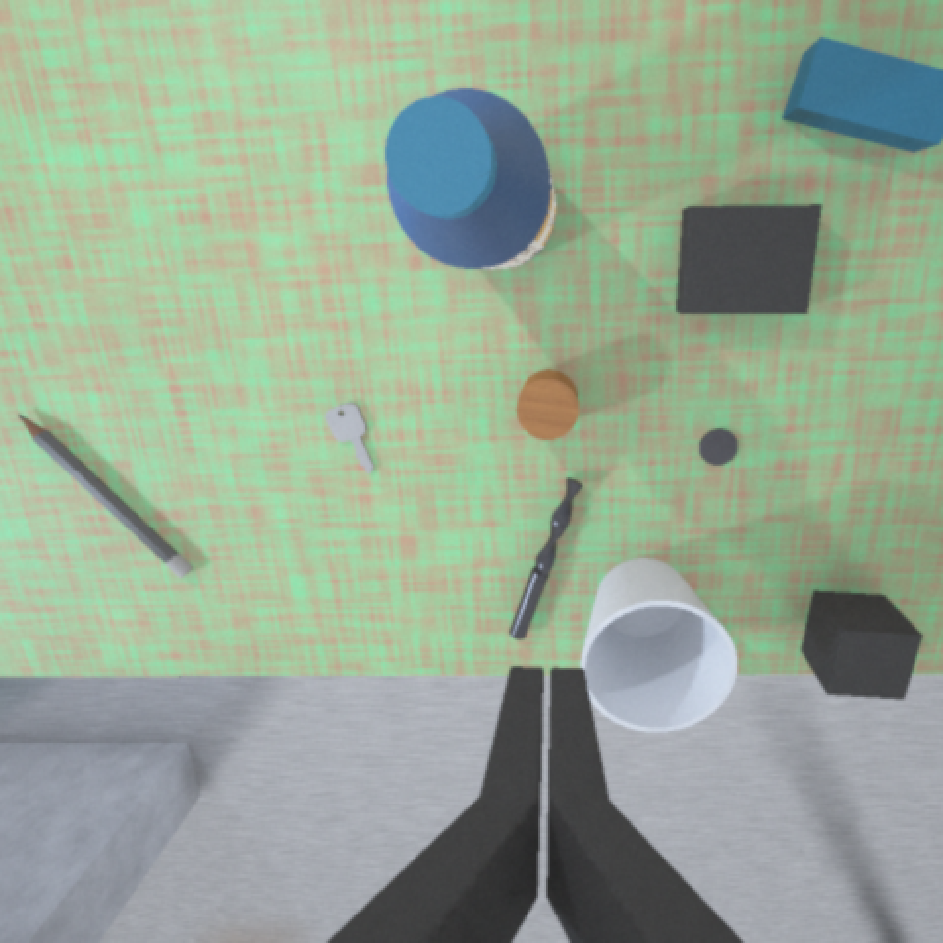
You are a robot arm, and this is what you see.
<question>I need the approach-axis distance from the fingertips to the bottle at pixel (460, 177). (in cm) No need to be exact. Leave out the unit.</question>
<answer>10</answer>
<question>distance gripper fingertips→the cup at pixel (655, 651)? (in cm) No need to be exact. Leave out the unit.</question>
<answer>32</answer>
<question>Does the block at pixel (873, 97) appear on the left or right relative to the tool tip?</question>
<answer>right</answer>
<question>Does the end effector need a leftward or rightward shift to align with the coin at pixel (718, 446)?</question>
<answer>right</answer>
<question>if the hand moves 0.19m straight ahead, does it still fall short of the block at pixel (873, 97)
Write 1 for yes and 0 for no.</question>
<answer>1</answer>
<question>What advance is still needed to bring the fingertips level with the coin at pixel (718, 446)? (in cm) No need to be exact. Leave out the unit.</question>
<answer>27</answer>
